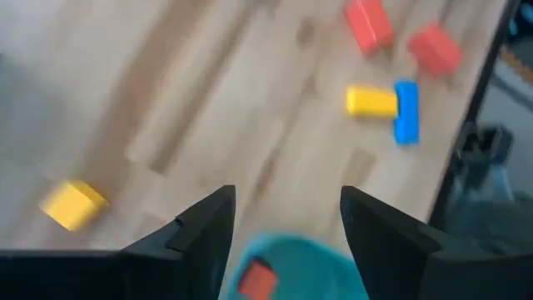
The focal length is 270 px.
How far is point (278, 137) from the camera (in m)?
0.314
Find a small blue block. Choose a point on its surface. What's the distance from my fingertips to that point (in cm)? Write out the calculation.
Where the fingertips would meet: pixel (293, 199), depth ~ 11.0 cm
Small blue block: pixel (405, 122), depth ~ 33.4 cm
Ahead = object depth - fingertip depth = 33.4 - 11.0 = 22.4 cm
Right of the fingertips ~ 16.1 cm
Down from the fingertips ~ -5.7 cm
Total distance = sqrt(ahead**2 + right**2 + down**2) = sqrt(22.4**2 + 16.1**2 + (-5.7)**2) = 28.2 cm
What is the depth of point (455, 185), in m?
0.367
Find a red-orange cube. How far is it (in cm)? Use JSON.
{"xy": [369, 21], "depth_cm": 31.6}
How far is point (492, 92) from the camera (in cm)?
39.0
